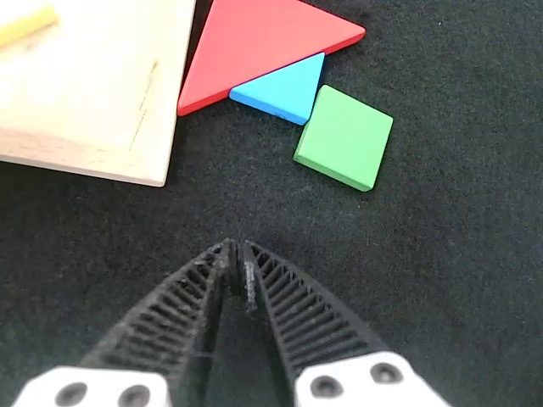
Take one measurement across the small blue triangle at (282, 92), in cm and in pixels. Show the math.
Real span ≈ 2.4 cm
Opposite edges: (274, 71), (295, 123)
Span in pixels = √((295 − 274)² + (123 − 71)²) = 56 px
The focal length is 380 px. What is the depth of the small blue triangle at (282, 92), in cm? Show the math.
Distance from the camera = focal length × real span ÷ span in pixels = 380 × 2.4 ÷ 56 = 16.3 cm
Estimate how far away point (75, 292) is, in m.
0.134
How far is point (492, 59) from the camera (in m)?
0.201
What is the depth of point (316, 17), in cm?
17.7
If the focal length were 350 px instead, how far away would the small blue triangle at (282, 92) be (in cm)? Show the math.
Distance from the camera = focal length × real span ÷ span in pixels = 350 × 2.4 ÷ 56 = 15.0 cm
